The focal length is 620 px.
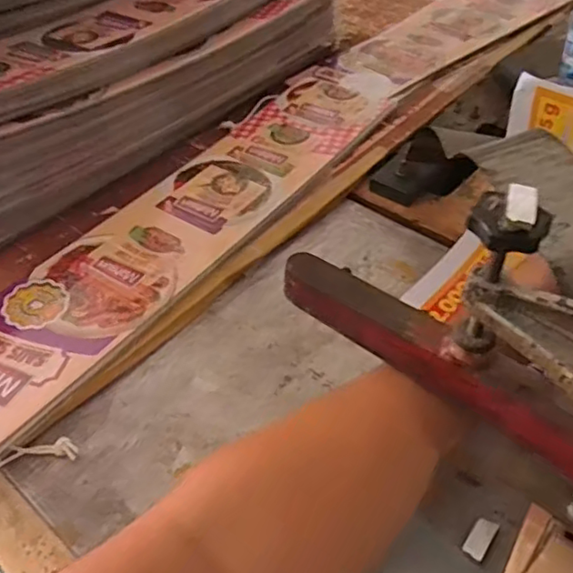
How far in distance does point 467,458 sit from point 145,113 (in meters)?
0.453

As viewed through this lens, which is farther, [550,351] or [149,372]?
[149,372]

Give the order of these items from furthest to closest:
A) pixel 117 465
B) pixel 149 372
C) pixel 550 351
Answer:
pixel 149 372, pixel 117 465, pixel 550 351

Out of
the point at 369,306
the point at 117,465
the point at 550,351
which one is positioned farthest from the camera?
the point at 117,465

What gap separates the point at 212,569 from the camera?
0.290 metres

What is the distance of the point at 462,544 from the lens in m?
0.402

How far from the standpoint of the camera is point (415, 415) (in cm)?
37.2

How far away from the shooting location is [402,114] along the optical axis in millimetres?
743

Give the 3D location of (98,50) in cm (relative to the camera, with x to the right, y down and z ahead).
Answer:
(-18.8, -23.6, 59.7)

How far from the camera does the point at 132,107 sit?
0.627m

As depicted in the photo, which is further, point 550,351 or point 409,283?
point 409,283

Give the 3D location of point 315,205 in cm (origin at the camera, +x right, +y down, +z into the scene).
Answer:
(2.9, -8.3, 62.3)

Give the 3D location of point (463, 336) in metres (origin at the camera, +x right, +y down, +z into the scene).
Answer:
(0.097, 0.026, 0.347)

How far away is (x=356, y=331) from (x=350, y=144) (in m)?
0.347

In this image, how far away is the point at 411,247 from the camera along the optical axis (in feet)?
1.980

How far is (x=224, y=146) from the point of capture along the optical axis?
2.243ft

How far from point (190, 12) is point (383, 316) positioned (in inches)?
19.08

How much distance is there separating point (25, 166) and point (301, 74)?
392 mm

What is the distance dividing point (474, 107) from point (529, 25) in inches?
10.92

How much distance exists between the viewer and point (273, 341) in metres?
0.519

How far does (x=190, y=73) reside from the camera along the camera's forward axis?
2.204 feet

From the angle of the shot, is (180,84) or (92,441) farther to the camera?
(180,84)

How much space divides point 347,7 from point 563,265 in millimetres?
781
